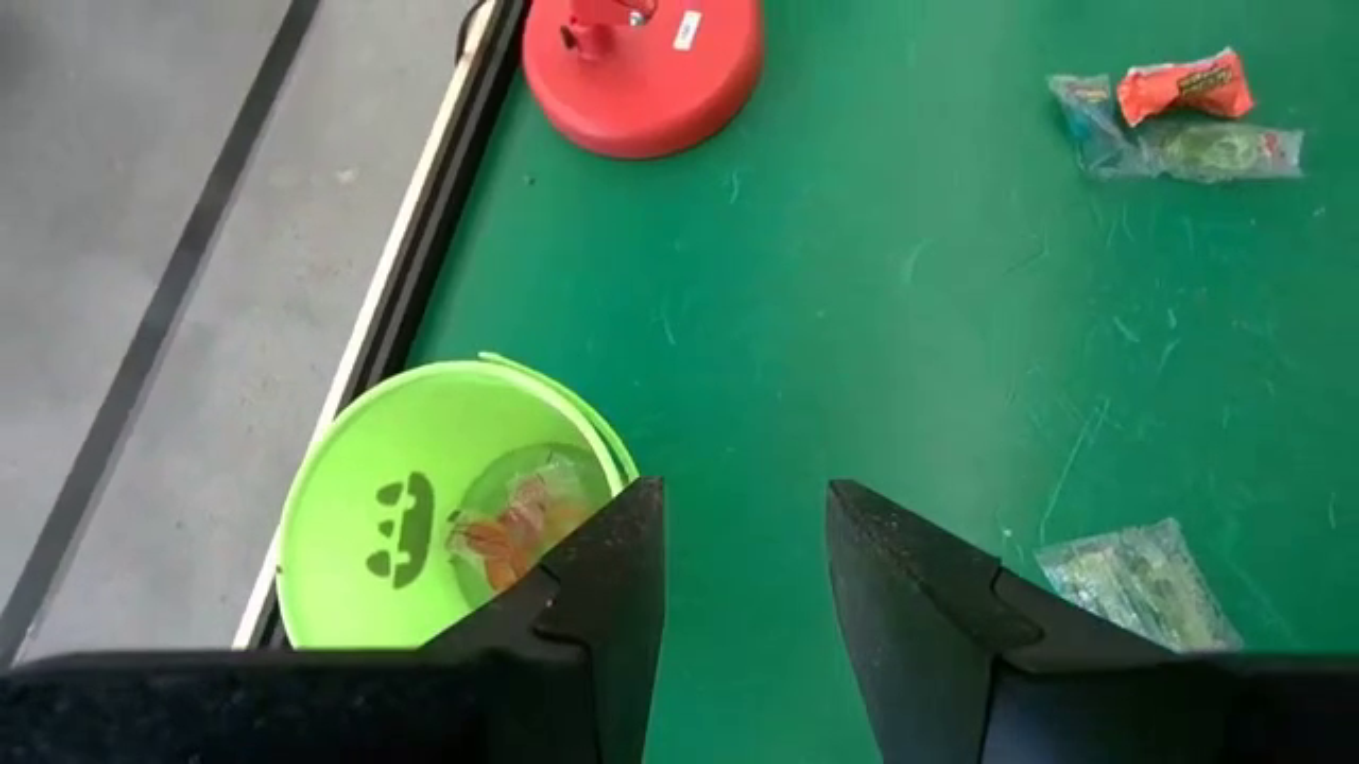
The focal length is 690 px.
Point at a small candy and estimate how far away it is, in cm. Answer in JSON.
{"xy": [1200, 85], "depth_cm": 35.9}
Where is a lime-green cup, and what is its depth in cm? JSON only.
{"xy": [459, 412], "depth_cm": 32.5}
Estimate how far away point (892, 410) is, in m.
0.367
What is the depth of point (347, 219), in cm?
140.9
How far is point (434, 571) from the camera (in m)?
0.361
